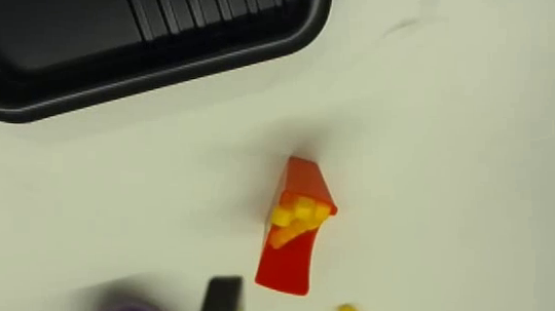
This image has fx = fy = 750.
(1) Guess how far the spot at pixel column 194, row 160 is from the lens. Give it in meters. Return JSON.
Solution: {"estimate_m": 0.533}
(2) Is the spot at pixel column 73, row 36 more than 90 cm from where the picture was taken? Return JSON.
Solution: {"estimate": false}
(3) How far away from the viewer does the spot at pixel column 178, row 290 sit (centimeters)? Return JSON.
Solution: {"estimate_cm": 58.2}
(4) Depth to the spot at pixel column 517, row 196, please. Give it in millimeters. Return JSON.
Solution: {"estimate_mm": 548}
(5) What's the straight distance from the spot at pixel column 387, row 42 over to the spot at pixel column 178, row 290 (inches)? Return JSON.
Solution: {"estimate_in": 9.8}
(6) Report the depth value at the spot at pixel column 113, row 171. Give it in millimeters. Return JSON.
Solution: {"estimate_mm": 537}
